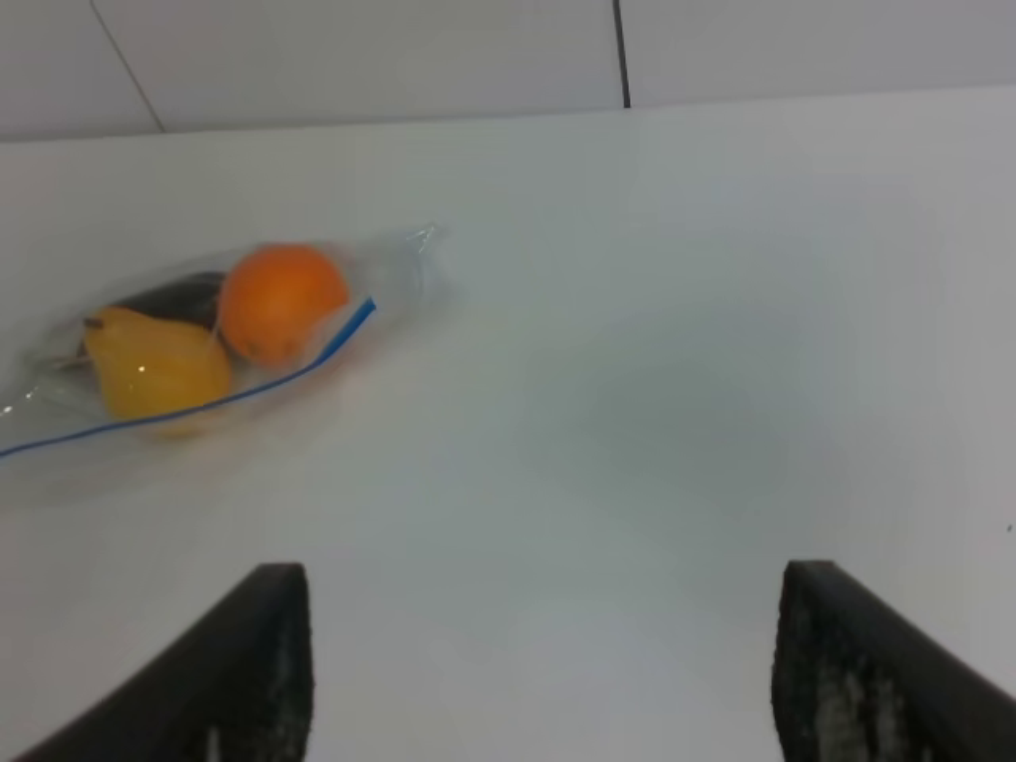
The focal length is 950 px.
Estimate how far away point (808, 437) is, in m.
0.51
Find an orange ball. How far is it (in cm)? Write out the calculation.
Location: (280, 292)
Edges: (235, 348), (319, 251)
Apparent size = sqrt((319 - 235)^2 + (348 - 251)^2) = 128 px
True size ≈ 7.6 cm
Depth = focal length * true size / apparent size = 950 * 7.6 / 128 = 56.4 cm
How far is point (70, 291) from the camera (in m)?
0.69
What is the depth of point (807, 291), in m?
0.58
